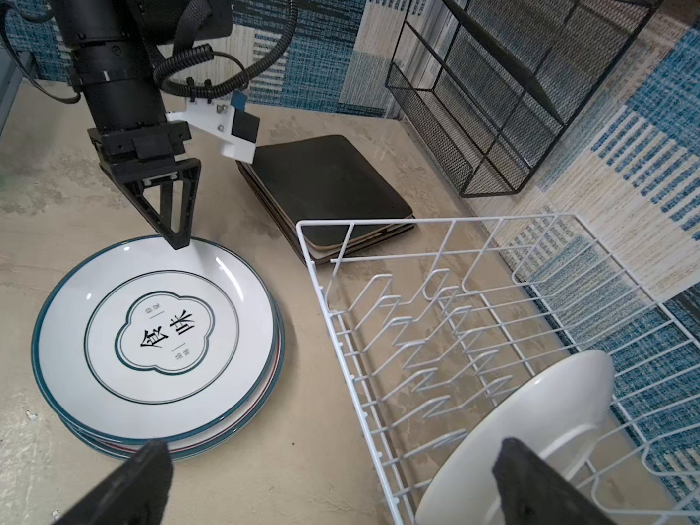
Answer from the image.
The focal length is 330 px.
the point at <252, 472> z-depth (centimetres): 28.5
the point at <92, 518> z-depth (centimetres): 6.3
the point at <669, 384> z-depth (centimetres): 43.7
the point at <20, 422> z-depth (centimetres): 25.3
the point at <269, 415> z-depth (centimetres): 31.7
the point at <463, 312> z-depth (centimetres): 48.5
